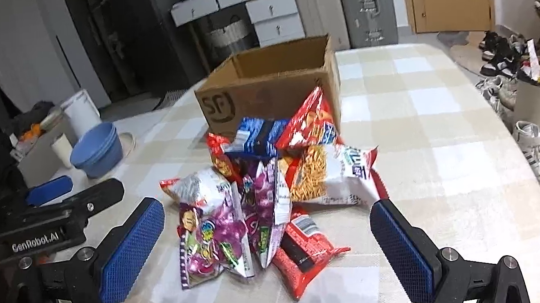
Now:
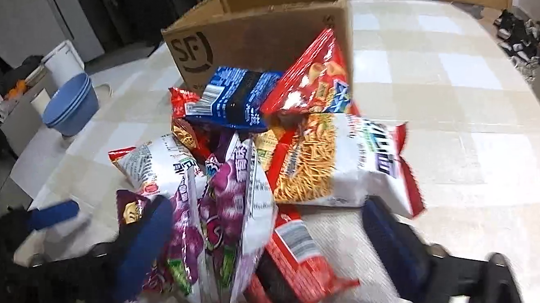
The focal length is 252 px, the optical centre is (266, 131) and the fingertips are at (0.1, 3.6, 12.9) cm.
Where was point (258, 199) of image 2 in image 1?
[281, 192]
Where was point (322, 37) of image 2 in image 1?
[313, 93]
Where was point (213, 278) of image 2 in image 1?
[252, 253]
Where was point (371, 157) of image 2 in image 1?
[349, 168]
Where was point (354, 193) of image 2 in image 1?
[340, 192]
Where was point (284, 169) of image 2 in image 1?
[295, 181]
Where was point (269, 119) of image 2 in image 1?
[282, 151]
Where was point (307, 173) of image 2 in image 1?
[309, 181]
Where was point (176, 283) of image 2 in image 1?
[227, 259]
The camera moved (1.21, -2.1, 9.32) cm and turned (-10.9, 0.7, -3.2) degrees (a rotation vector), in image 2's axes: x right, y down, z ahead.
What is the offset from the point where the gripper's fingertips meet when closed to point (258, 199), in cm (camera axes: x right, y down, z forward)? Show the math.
In image 1: (281, 192)
Lens distortion: small
With the camera's turn undone = (281, 192) rotated by (10.9, -0.7, 3.2) degrees = (276, 144)
Shift in y = 144 − 199 = -55 px
Pixels from centre = 144 − 131 = 13 px
Depth = (focal length × move down − pixels from centre × move ahead) / shift = (252 × (-2.1) − 13 × 9.32) / (-55) = (-529.2 − 121.16) / (-55) = -650.36 / (-55) = 11.8 cm
Right of the camera = (x − centre x) × depth / focal length = (258 − 266) × 11.8 / 252 = -0.4 cm
Down from the camera = (y − centre y) × depth / focal length = (199 − 131) × 11.8 / 252 = 3.2 cm
Offset = (right, down, depth) − fingertips = (-0.4, 3.2, 11.8) − (0.1, 3.6, 12.9) = (-0.5, -0.4, -1.1) cm
If I closed now, would that point be between the fingertips? yes
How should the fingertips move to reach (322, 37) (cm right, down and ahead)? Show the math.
In image 1: (313, 93)
Lens distortion: small
With the camera's turn undone = (313, 93) rotated by (10.9, -0.7, 3.2) degrees = (315, 45)
Shift in y = 45 − 37 = 8 px, too small to triangulate
Depth ≈ 18.5 cm
Right of the camera ≈ 4.4 cm
Down from the camera ≈ -7.4 cm
Offset = (right, down, depth) − fingertips = (4.4, -7.4, 18.5) − (0.1, 3.6, 12.9) = (4.3, -11.0, 5.6) cm
If I closed now, would that point be between the fingertips? no
